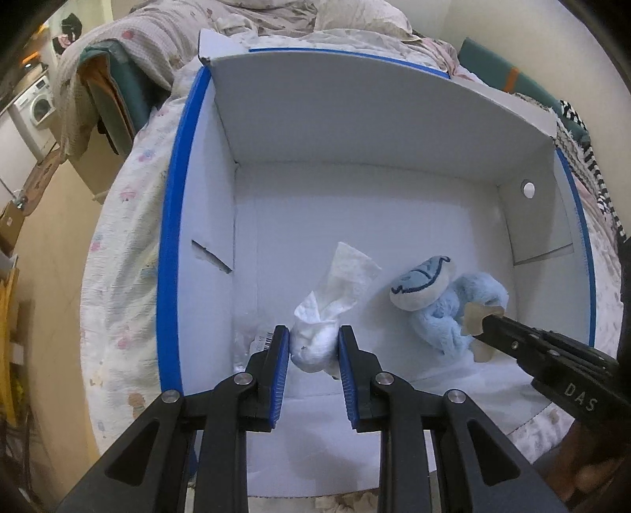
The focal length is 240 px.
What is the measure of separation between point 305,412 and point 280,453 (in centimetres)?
4.3

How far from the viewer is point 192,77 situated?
1.000 ft

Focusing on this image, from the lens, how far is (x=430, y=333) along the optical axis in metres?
0.172

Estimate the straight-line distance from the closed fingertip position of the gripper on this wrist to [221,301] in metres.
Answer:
0.070

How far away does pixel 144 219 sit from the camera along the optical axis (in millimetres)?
219

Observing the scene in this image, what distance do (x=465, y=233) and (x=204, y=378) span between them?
27.3 cm

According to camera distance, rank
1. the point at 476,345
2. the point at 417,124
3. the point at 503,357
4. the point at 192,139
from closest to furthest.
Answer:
the point at 192,139 → the point at 476,345 → the point at 417,124 → the point at 503,357

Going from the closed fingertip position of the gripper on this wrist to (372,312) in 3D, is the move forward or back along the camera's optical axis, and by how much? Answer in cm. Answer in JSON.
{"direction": "forward", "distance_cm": 7.3}

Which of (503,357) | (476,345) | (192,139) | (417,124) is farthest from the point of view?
(503,357)

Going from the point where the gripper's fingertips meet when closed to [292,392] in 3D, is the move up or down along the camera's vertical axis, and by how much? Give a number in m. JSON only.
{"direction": "down", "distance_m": 0.068}

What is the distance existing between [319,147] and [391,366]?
0.207m

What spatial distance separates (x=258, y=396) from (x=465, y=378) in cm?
22.2

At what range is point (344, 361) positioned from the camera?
0.313 feet

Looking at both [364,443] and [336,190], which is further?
[336,190]

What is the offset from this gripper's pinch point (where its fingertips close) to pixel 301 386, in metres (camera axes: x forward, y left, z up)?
(0.054, 0.010, -0.062)

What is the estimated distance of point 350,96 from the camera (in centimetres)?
14.1

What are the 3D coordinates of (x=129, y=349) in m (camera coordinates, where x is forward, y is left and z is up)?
(0.174, 0.176, -0.078)

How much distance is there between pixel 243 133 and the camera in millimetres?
173

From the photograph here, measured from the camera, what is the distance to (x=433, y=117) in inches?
6.01

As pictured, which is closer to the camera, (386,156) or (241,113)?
(241,113)

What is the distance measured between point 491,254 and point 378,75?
8.95 inches

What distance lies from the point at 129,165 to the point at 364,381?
1.175 ft

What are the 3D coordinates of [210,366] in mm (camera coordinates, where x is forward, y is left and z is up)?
(119, 57, -55)

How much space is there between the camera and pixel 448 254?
8.74 inches

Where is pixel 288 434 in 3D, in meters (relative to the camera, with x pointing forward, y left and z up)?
(0.166, 0.020, -0.136)

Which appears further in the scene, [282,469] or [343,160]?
[343,160]

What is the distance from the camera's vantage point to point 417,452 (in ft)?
0.148
